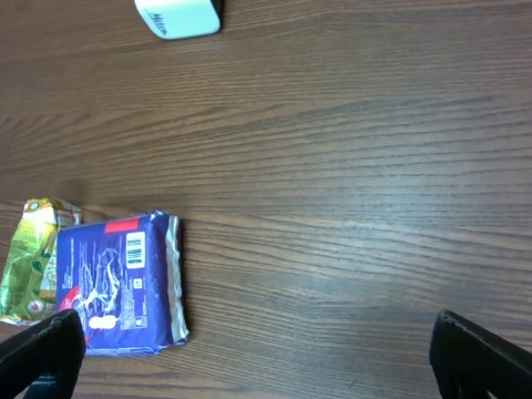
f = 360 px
**Direction to move the purple packet at (119, 283) so it's aligned with the gripper (right/left, image frame)?**
right

**which direction should the gripper slide sideways so it gets closer to the green packet at (26, 305)?**
left

